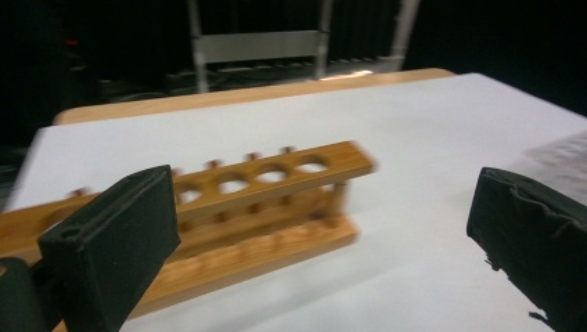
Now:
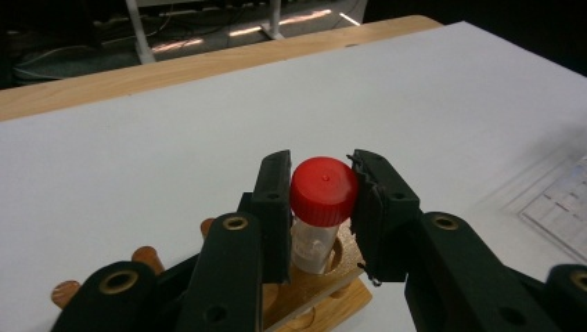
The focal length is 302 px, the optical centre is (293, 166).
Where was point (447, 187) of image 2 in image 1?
[435, 181]
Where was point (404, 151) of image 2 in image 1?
[404, 156]
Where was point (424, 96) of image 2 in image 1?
[428, 122]
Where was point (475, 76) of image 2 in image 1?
[477, 111]
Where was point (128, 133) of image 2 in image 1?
[199, 130]
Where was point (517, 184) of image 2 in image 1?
hidden
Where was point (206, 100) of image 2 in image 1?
[256, 114]
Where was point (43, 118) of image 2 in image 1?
[145, 117]
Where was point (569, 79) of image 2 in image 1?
[567, 118]
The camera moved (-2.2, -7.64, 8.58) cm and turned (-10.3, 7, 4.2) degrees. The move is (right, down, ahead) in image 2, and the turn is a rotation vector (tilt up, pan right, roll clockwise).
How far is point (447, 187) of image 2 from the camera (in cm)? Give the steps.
Same point in image 1: (435, 181)
Lens distortion: small
Corrected for the turn = (435, 181) rotated by (10.3, -7, -4.2) degrees = (392, 118)
Parallax in y = 118 - 187 = -69 px
Pixels from centre = 118 - 166 = -48 px
Depth = (focal length * move down - pixels from centre * move ahead) / parallax = (302 * (-7.64) - (-48) * 8.58) / (-69) = (-2307.28 - (-411.84)) / (-69) = -1895.44 / (-69) = 27.5 cm
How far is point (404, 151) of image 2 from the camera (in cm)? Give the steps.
Same point in image 1: (404, 156)
Lens distortion: small
Corrected for the turn = (404, 156) rotated by (10.3, -7, -4.2) degrees = (363, 95)
Parallax in y = 95 - 151 = -56 px
Pixels from centre = 95 - 166 = -71 px
Depth = (focal length * move down - pixels from centre * move ahead) / parallax = (302 * (-7.64) - (-71) * 8.58) / (-56) = (-2307.28 - (-609.18)) / (-56) = -1698.1 / (-56) = 30.3 cm
